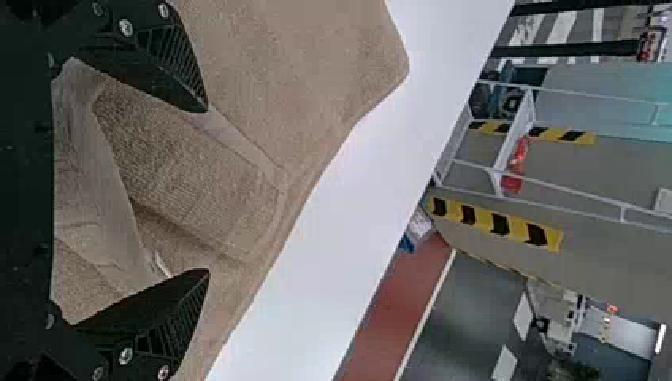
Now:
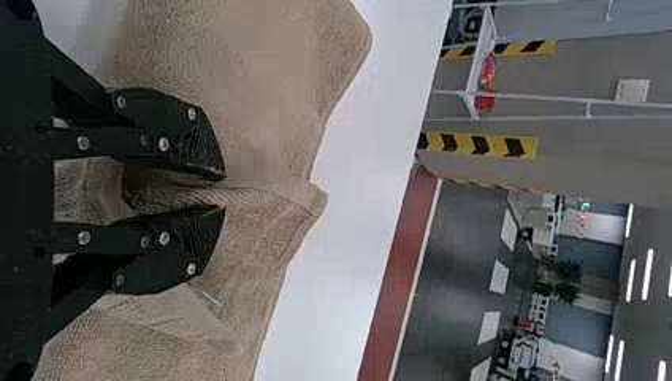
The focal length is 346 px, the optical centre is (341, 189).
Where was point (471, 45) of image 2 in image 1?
[507, 123]
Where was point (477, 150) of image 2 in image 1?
[497, 229]
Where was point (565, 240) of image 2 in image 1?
[584, 339]
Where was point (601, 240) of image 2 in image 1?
[626, 350]
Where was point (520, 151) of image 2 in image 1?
[542, 241]
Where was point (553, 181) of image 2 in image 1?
[577, 280]
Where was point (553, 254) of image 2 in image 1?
[570, 353]
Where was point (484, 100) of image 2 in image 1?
[511, 181]
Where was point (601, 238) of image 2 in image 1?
[626, 348]
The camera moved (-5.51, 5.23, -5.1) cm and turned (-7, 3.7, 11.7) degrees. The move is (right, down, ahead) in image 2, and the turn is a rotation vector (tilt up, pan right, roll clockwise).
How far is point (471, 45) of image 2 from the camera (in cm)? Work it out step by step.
Match in image 1: (507, 123)
Lens distortion: small
Without the rotation = (507, 123) rotated by (7, -3.7, -11.7) degrees = (465, 50)
Shift in x = 465 - 471 = -6 px, too small to triangulate
Estimated depth: about 223.8 cm
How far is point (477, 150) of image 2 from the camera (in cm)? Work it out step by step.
Match in image 1: (497, 229)
Lens distortion: small
Without the rotation = (497, 229) rotated by (7, -3.7, -11.7) degrees = (471, 157)
Shift in y = 157 - 150 = 7 px, too small to triangulate
Estimated depth: about 206.4 cm
